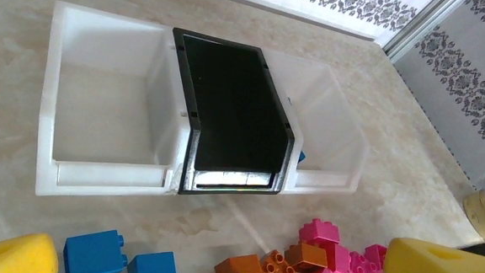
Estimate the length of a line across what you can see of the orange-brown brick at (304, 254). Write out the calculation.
True size: about 2.9 cm
Edges: (302, 243), (308, 270)
Size in the image = sqrt((308 - 302)^2 + (270 - 243)^2) = 28 px
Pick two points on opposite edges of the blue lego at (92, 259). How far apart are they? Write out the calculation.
True size: about 4.2 cm
Edges: (64, 264), (122, 254)
Size in the image = sqrt((122 - 64)^2 + (264 - 254)^2) = 59 px
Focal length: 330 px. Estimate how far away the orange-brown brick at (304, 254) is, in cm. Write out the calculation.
Depth = focal length * true size / size in the image = 330 * 2.9 / 28 = 34.2 cm
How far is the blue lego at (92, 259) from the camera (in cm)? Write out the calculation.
Depth = focal length * true size / size in the image = 330 * 4.2 / 59 = 23.5 cm
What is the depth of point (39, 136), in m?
0.250
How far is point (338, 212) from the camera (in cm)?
43.3
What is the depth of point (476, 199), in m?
0.562
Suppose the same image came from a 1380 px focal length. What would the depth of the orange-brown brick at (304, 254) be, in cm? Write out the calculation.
Depth = focal length * true size / size in the image = 1380 * 2.9 / 28 = 142.9 cm
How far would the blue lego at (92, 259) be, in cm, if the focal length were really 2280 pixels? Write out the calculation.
Depth = focal length * true size / size in the image = 2280 * 4.2 / 59 = 162.3 cm
